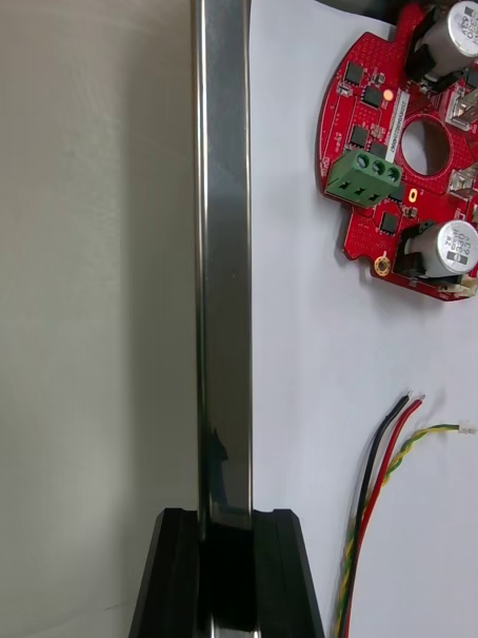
closest to cam between the spot at pixel (144, 135) and the spot at pixel (449, 613)? Use a full sentence. Depth-wise, of the spot at pixel (144, 135) and the spot at pixel (449, 613), the nearer is the spot at pixel (144, 135).
Of the spot at pixel (19, 334) and the spot at pixel (366, 94), is the latter farther from the camera? Yes.
Could you estimate how far the spot at pixel (64, 110) is from the camera? Use a full sentence. The depth of the spot at pixel (64, 110) is 131mm.
